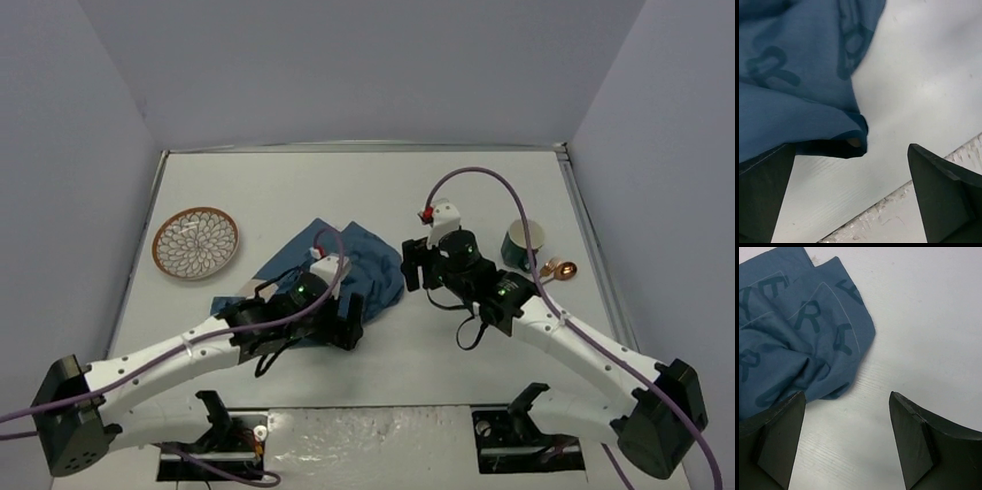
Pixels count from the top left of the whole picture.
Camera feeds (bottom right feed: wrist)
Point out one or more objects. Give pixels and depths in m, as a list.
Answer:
- placemat [771,349]: 0.303 m

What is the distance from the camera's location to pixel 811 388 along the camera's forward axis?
0.880 ft

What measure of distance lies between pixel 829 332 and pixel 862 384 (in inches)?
3.94

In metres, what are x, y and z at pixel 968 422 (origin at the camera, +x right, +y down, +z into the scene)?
(0.156, 0.079, 0.299)

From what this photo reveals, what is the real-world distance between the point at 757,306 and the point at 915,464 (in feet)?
1.11

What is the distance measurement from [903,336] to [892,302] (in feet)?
0.20

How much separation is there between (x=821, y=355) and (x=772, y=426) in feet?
0.78

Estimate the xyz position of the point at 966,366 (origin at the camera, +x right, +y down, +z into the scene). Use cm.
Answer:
(16.1, -0.4, 31.3)

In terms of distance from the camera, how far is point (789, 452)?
11.0cm

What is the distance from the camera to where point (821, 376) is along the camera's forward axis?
0.29 meters

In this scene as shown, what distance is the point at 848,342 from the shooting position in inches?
12.07

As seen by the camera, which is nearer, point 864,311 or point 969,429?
point 969,429

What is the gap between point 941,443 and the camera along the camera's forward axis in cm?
6.7

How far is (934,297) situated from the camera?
334 millimetres

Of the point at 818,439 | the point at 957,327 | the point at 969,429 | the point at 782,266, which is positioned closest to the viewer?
the point at 969,429

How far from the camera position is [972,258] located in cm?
34.5

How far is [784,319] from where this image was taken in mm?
324

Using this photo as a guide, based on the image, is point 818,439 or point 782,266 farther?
point 782,266
